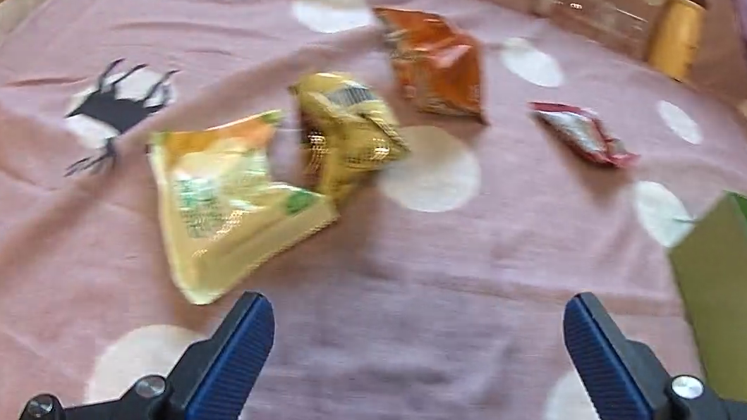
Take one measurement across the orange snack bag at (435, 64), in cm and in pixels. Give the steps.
Actual size ≈ 6.1 cm
Endpoints: (393, 67), (480, 61)
Size in the image = √((480 − 393)² + (67 − 61)²) = 87 px
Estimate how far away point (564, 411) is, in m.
0.19
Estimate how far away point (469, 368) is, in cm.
19.3
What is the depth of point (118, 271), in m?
0.16
